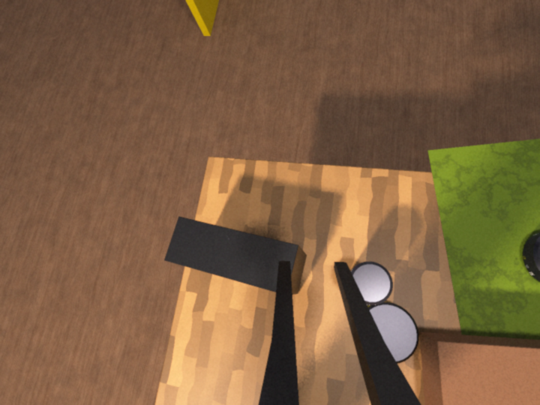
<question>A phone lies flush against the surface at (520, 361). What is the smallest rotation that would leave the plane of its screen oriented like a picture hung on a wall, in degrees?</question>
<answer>90°</answer>
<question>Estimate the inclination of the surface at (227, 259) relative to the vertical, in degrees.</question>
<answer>90°</answer>
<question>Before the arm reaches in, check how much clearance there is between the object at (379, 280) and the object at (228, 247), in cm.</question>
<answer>7 cm</answer>
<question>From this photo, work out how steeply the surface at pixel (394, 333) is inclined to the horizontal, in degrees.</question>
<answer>0°</answer>
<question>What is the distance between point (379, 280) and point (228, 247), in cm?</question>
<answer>20 cm</answer>
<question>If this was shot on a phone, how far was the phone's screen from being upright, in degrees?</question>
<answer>71°</answer>
